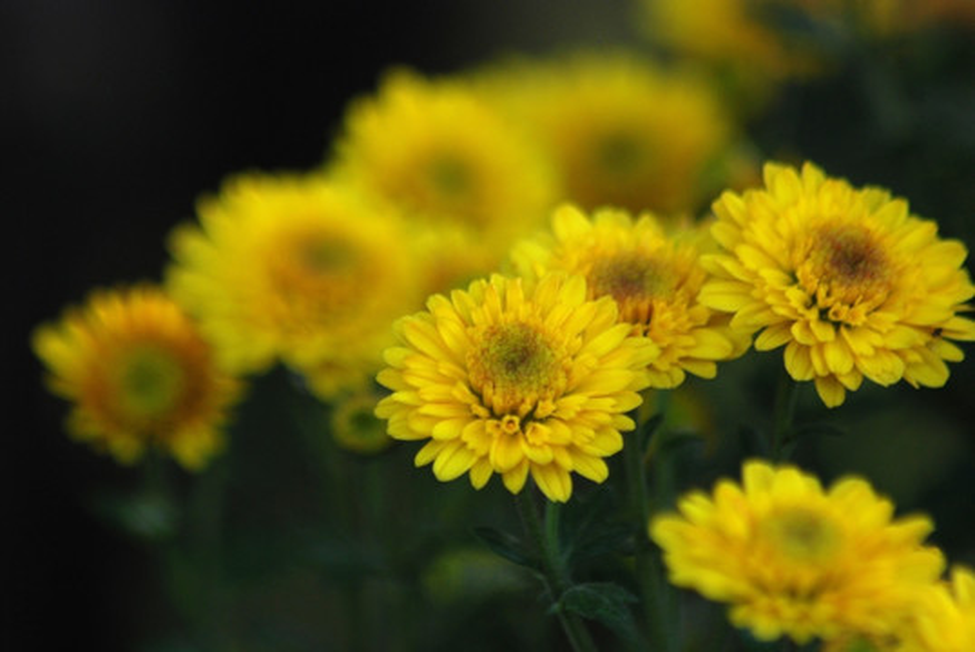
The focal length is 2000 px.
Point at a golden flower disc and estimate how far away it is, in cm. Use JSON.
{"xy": [800, 553], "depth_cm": 28.9}
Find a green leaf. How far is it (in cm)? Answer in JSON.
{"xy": [602, 605], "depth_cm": 31.8}
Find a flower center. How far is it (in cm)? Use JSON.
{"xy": [513, 368], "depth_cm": 32.0}
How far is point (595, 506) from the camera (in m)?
0.334
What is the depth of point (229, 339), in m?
0.417
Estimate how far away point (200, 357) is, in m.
0.420
